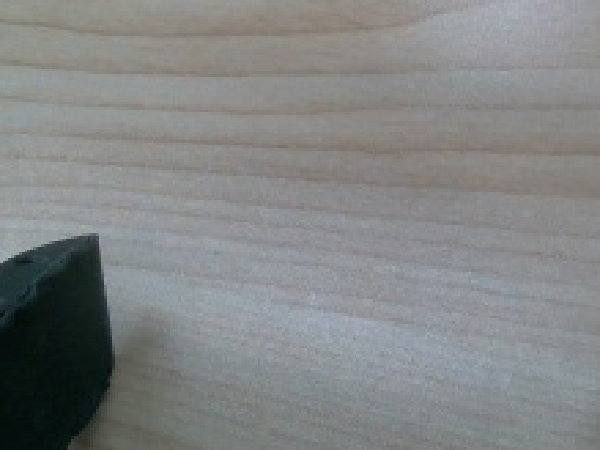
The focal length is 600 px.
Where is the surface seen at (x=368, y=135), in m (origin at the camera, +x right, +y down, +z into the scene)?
(0.014, -0.017, 0.115)

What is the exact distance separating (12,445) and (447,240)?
0.234ft

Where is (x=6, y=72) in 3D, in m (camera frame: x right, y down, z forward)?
(-0.061, -0.032, 0.129)

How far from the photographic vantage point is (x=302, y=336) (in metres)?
0.099

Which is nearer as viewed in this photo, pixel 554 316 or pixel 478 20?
pixel 554 316

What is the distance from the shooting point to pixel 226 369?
98mm

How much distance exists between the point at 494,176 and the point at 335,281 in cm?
3.6

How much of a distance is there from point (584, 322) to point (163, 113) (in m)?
0.087

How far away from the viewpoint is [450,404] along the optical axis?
9.2 centimetres

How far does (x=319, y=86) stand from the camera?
12.1 cm

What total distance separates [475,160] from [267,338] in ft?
0.166

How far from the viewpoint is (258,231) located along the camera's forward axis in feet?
0.353

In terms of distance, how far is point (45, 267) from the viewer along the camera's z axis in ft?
0.245

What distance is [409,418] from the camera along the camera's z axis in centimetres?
9.1

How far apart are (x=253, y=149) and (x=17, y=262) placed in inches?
1.99

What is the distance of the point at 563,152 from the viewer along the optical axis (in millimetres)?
110

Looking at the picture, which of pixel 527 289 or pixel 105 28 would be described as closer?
pixel 527 289

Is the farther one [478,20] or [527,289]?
[478,20]

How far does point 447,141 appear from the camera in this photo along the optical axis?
113mm

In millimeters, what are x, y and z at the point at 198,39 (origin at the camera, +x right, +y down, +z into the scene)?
(-21, -39, 129)
